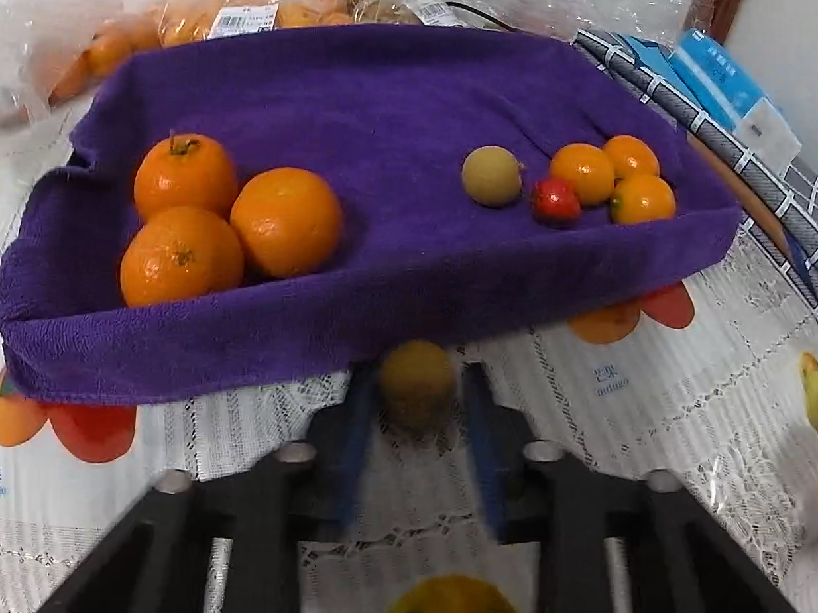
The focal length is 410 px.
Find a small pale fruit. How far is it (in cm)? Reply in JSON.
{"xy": [491, 180], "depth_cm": 16.8}
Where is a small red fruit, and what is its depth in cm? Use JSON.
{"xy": [554, 201], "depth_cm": 16.9}
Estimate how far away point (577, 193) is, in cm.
17.8
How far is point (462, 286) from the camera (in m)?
0.12
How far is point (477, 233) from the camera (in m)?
0.17
